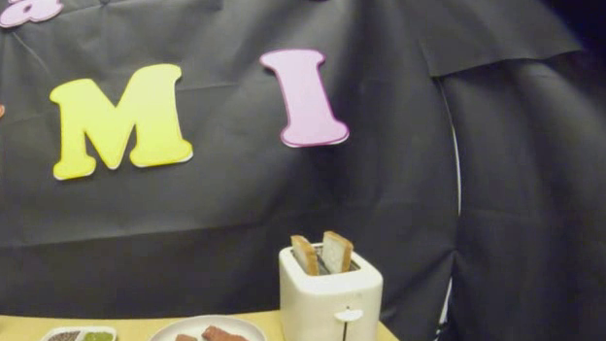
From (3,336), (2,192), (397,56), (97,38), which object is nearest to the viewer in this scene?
(3,336)

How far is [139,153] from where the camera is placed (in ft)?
2.10

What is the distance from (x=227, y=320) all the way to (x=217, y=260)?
20.7 cm

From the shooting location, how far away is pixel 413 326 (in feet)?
2.67

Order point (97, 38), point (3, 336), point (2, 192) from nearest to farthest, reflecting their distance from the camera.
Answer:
point (3, 336) < point (2, 192) < point (97, 38)

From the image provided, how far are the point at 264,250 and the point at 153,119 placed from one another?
1.415ft

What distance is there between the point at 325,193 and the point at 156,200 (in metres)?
0.39

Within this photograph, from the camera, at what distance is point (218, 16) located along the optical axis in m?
0.74

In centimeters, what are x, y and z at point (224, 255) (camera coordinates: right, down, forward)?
(-17.4, 21.7, 66.2)

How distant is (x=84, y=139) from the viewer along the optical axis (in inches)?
23.72

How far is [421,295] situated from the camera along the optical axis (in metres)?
0.82

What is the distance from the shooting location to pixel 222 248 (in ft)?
2.17

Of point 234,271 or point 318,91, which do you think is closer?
point 234,271

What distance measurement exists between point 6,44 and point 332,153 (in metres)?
0.98

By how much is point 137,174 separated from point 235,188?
22.7cm

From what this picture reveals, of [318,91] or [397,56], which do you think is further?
[397,56]

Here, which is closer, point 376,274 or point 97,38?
point 376,274

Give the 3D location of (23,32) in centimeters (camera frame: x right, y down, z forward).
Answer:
(-70.4, -54.7, 55.4)

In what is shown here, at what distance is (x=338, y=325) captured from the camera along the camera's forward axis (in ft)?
1.14

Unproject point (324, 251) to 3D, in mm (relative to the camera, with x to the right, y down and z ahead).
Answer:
(39, 140, 481)

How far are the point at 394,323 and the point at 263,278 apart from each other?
448 millimetres

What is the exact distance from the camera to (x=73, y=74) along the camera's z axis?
607 mm

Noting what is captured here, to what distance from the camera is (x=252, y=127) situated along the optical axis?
707 mm
